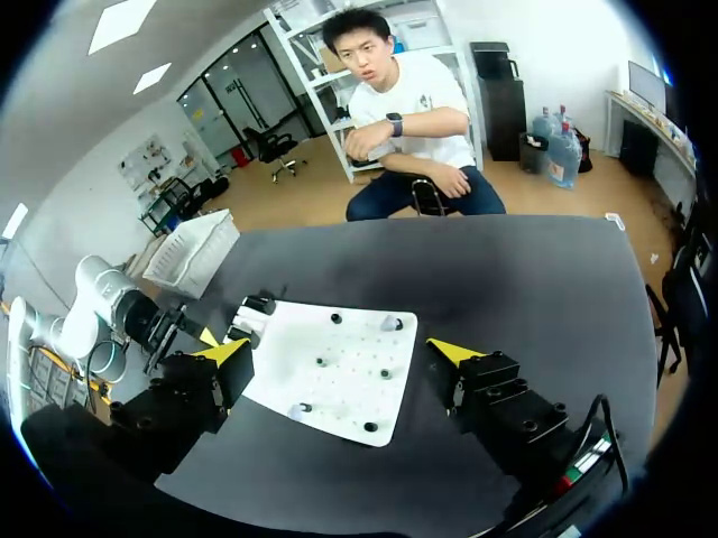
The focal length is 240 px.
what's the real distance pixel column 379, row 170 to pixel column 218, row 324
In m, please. 1.97 m.
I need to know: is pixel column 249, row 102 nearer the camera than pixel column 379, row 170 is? No.
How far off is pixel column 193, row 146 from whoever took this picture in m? 3.66 m.
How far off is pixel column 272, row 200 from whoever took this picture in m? 2.54 m.
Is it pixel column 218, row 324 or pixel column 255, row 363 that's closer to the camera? Pixel column 255, row 363.
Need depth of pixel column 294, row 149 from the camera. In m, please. 3.65 m.
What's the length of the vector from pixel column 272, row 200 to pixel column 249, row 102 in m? 2.45 m.
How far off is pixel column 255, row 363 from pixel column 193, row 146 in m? 5.11 m.
